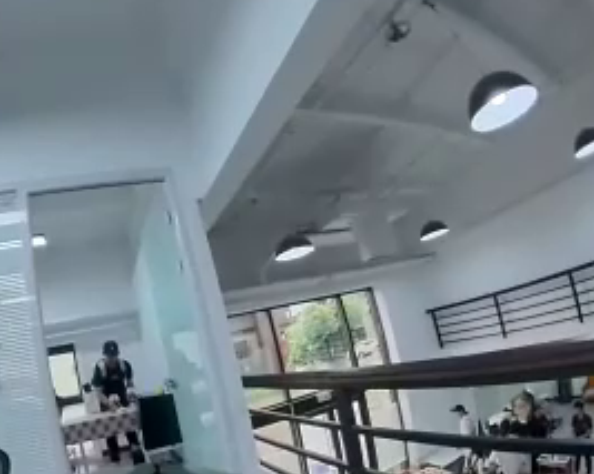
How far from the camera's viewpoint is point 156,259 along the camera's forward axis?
7.360ft

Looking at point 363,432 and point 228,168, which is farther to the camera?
point 228,168

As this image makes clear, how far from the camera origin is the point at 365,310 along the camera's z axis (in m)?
6.688

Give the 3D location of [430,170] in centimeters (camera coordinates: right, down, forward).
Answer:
(227.2, -112.9, 600.0)

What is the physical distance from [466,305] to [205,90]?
6204mm

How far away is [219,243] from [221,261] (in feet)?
0.835

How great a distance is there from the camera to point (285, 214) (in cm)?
517.5

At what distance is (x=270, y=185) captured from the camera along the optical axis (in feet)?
15.515

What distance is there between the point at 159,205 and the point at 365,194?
4.237m

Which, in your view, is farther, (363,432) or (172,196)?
(172,196)

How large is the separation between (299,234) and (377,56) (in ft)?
7.039

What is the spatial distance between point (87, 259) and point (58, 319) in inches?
34.07

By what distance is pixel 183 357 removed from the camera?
2.000 m

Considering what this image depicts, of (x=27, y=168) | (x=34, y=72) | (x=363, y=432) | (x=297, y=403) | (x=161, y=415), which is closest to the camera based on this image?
(x=363, y=432)

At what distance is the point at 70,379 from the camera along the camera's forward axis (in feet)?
10.969

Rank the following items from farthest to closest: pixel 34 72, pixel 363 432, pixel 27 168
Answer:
pixel 34 72 → pixel 27 168 → pixel 363 432

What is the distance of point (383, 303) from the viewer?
6.516 metres

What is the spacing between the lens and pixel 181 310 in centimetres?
195.6

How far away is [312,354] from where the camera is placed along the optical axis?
5835 mm

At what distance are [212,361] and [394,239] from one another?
3.603 m

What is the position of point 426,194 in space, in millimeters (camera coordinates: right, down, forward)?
(2467, -817, 6784)

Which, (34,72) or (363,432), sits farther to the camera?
(34,72)

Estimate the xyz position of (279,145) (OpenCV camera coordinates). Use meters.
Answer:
(-0.176, -1.060, 4.010)
